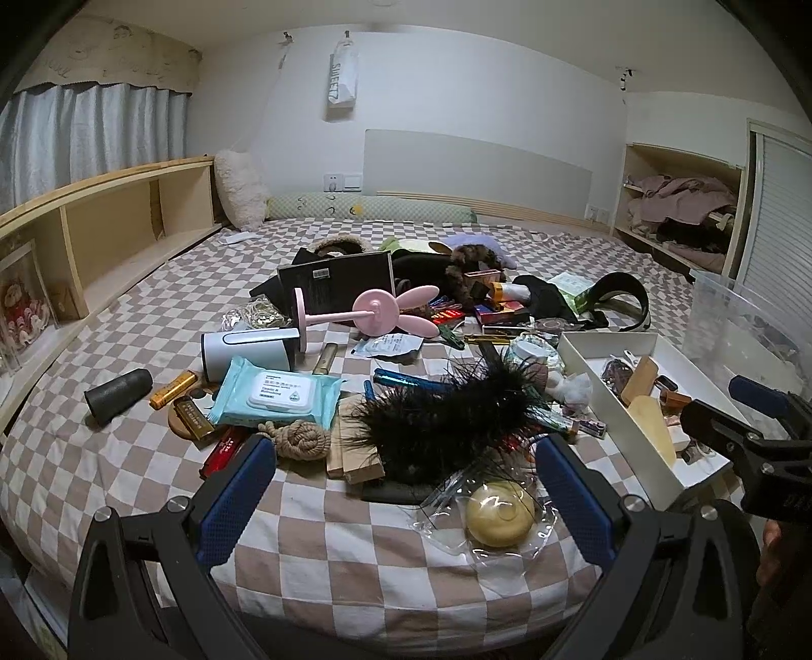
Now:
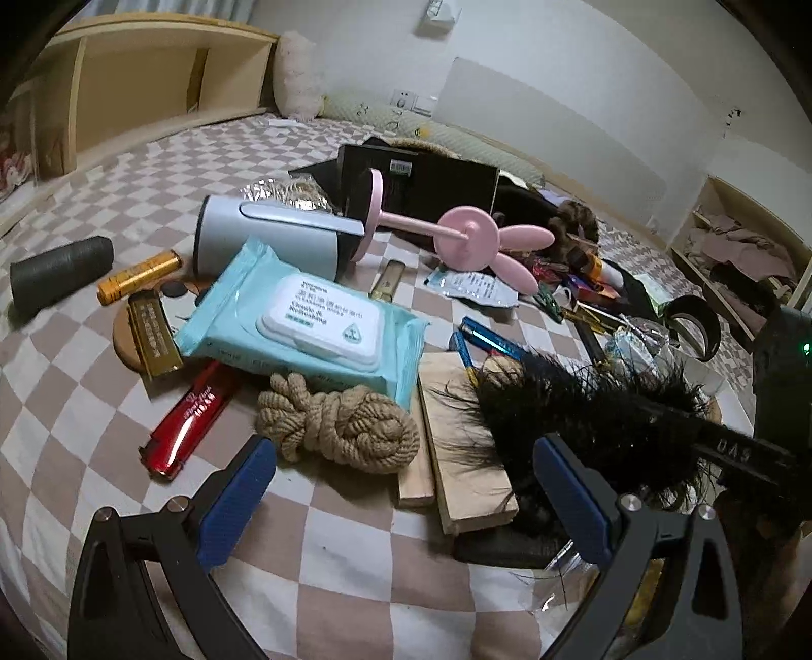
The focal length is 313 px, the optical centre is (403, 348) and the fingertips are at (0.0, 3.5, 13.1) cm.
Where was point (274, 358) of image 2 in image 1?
[258, 416]
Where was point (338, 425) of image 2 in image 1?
[289, 439]
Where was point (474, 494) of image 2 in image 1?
[357, 460]
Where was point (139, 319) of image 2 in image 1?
[184, 412]
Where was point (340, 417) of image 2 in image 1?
[289, 434]
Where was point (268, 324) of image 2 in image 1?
[252, 401]
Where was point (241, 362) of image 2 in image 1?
[243, 422]
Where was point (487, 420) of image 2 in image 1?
[367, 424]
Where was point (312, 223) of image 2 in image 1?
[267, 337]
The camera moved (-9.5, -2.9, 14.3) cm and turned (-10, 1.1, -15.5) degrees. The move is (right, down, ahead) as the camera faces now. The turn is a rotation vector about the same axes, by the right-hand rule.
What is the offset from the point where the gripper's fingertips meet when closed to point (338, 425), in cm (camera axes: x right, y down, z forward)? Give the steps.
In image 1: (289, 439)
Lens distortion: small
With the camera's turn undone = (289, 439) rotated by (10, -1.1, 15.5) degrees = (273, 350)
Disparity in y = 350 − 425 = -75 px
Pixels from centre = 350 − 348 = 2 px
Depth = (focal length × move down − pixels from centre × move ahead) ÷ disparity = (313 × (-2.9) − 2 × 14.3) ÷ (-75) = (-907.7 − 28.6) ÷ (-75) = -936.3 ÷ (-75) = 12.5 cm
Right of the camera ≈ -2.7 cm
Down from the camera ≈ 3.2 cm
Offset = (right, down, depth) − fingertips = (-2.7, 3.2, 12.5) − (0.0, 3.5, 13.1) = (-2.7, -0.3, -0.6) cm
If I closed now, would that point be between the fingertips? maybe
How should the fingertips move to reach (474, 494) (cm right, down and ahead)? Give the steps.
In image 1: (357, 460)
Lens distortion: too large to triangulate
Depth ≈ 12.6 cm
Right of the camera ≈ 3.2 cm
Down from the camera ≈ 6.5 cm
Offset = (right, down, depth) − fingertips = (3.2, 6.5, 12.6) − (0.0, 3.5, 13.1) = (3.2, 3.0, -0.5) cm
If I closed now, would that point be between the fingertips? no
